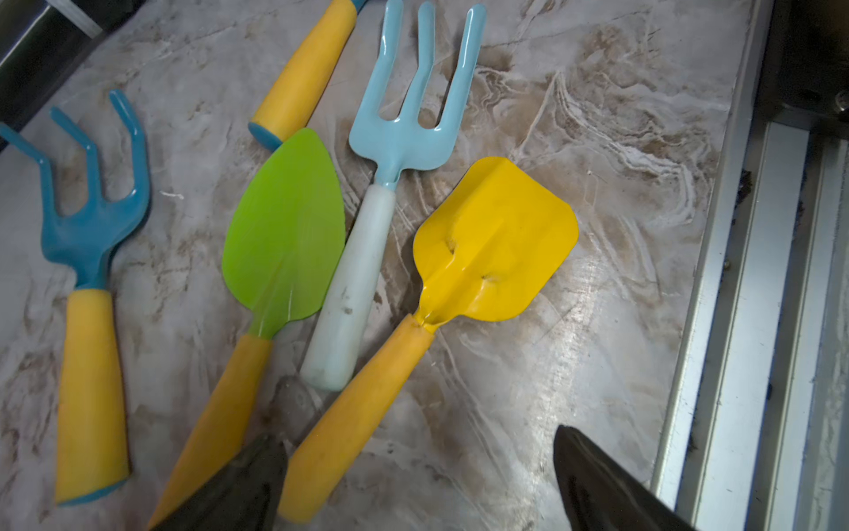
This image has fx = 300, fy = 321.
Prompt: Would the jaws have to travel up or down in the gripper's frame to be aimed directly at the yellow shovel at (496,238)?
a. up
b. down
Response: a

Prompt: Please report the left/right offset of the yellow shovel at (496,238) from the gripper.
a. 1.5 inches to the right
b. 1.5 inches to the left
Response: a

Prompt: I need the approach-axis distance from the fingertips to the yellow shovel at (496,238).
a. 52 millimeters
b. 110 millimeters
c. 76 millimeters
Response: c

